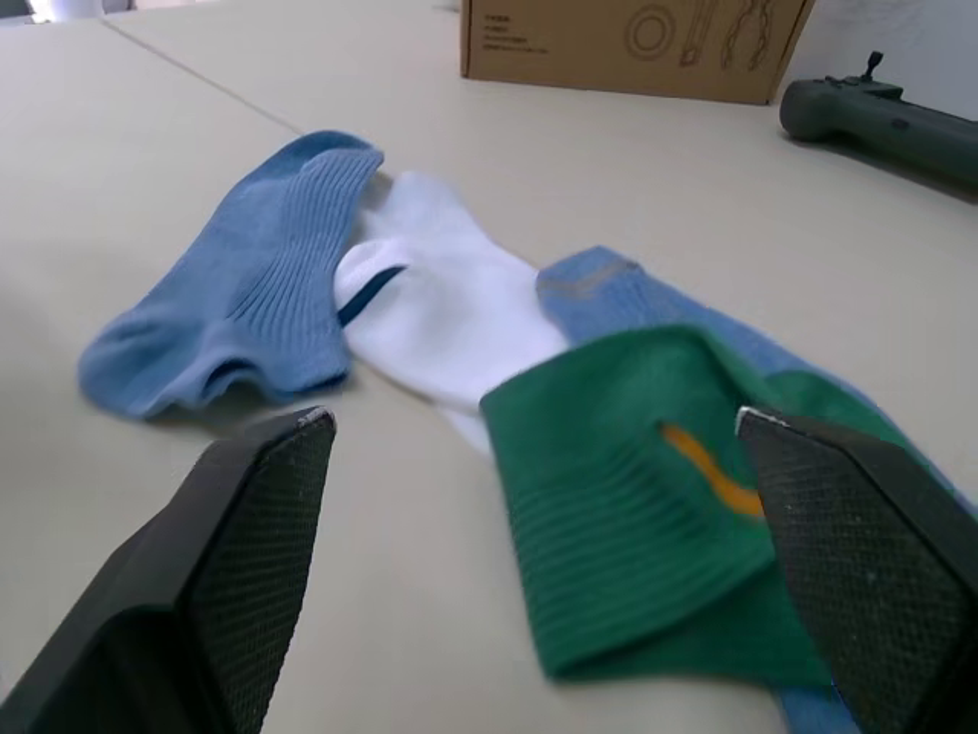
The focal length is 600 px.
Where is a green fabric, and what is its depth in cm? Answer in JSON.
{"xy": [650, 580], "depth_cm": 14.1}
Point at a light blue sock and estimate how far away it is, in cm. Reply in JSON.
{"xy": [242, 312], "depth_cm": 21.5}
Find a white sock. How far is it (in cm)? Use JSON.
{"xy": [456, 324], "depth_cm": 22.6}
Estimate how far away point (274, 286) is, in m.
0.228
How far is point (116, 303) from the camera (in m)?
0.231
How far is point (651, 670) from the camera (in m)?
0.141
